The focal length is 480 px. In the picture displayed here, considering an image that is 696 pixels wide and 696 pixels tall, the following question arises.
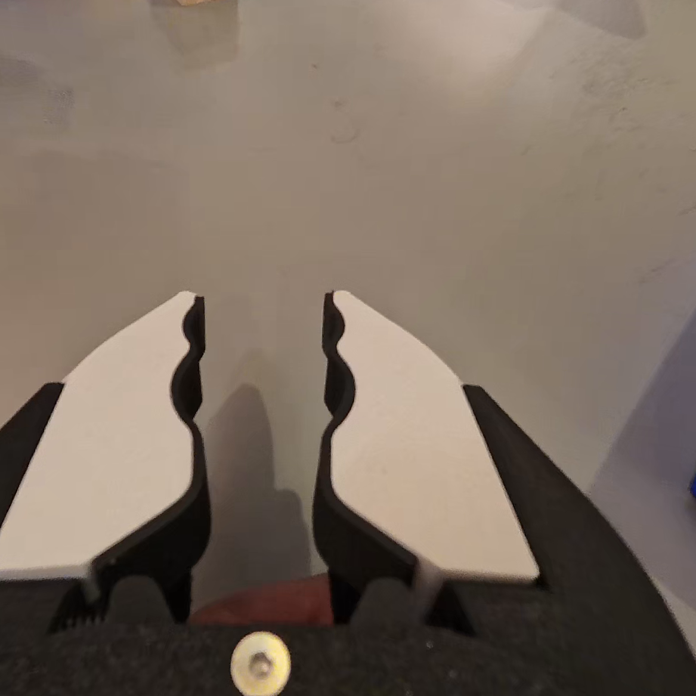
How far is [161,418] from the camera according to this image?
80 millimetres

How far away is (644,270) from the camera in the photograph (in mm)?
258

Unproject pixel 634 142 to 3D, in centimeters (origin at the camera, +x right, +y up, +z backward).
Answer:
(15.5, 11.8, -30.2)

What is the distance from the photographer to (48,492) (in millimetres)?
65

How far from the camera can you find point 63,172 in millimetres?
199

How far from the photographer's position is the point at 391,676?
0.05 m

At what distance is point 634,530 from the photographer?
0.20 meters

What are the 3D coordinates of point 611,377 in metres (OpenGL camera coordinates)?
(0.106, -0.011, -0.225)

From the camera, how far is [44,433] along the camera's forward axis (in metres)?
0.07

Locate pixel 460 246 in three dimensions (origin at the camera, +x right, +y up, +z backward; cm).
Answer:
(4.9, 4.9, -23.7)

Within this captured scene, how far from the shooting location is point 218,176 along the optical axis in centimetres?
22.0

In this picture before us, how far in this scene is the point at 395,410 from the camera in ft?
0.30
